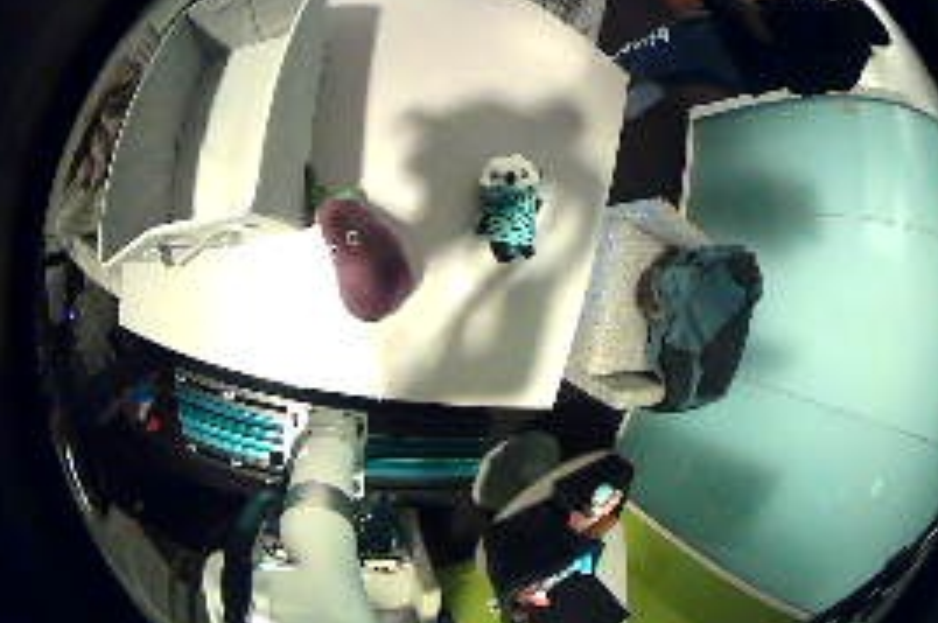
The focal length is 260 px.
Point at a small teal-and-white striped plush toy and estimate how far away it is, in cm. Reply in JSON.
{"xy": [512, 204], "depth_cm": 33.7}
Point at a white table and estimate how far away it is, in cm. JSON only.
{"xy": [498, 330], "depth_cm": 41.7}
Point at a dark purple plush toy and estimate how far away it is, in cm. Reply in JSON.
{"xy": [369, 257], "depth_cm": 24.0}
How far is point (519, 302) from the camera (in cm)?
42.8
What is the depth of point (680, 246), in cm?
108.5
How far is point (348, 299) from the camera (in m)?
0.24
